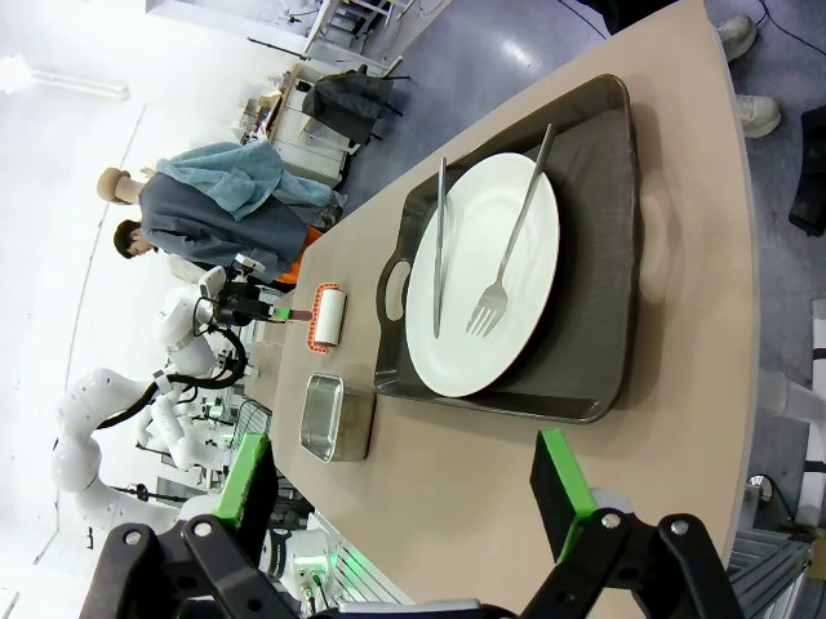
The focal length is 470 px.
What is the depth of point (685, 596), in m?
0.071
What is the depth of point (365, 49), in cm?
448.5
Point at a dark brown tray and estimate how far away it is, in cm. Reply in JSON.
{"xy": [600, 219], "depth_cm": 35.7}
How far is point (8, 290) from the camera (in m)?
3.173
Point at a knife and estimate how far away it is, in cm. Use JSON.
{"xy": [439, 246], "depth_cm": 54.7}
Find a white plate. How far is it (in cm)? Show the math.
Position in the image: (465, 363)
Endpoints: (436, 391), (528, 160)
Apparent size = sqrt((528 - 436)^2 + (391 - 160)^2) = 249 px
Actual size ≈ 25.1 cm
Distance from the camera = focal length * actual size / apparent size = 470 * 25.1 / 249 = 47.4 cm
